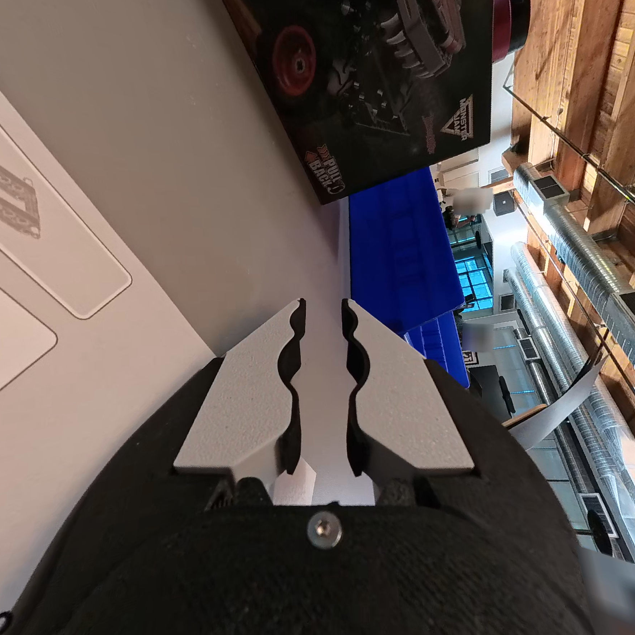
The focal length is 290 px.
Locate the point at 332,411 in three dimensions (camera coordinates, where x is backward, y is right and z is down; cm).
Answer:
(-20.0, 1.1, 6.6)

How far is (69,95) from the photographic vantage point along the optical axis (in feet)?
0.259

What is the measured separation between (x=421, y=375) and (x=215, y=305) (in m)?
0.079

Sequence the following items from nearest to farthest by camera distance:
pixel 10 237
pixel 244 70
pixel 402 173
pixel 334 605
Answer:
pixel 334 605 < pixel 10 237 < pixel 244 70 < pixel 402 173

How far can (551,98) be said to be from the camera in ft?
15.471

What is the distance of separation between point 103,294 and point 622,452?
19.765 feet

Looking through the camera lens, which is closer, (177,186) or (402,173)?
(177,186)

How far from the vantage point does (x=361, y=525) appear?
0.160 ft

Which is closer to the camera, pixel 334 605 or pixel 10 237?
pixel 334 605

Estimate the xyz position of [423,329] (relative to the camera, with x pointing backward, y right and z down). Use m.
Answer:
(-0.454, 0.168, 0.020)

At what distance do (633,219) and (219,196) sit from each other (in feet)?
18.988

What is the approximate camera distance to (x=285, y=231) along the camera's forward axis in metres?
0.188

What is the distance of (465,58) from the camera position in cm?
18.4

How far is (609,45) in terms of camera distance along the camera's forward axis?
368.8cm

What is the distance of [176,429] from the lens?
0.071m

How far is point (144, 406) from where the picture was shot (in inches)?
3.11

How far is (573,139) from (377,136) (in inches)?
247.39

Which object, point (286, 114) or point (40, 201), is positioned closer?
point (40, 201)

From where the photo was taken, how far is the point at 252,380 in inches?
3.33

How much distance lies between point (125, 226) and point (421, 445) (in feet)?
0.325

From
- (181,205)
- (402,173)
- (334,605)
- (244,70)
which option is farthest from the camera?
(402,173)

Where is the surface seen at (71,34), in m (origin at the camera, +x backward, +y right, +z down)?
(-0.084, -0.068, -0.078)
